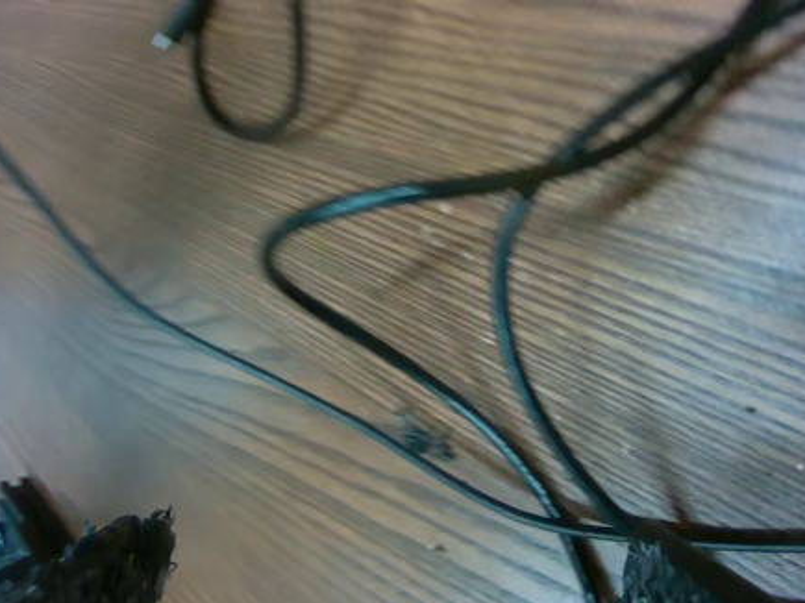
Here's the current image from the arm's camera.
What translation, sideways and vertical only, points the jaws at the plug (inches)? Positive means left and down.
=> +4.8, -3.2
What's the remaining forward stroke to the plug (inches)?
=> 10.6
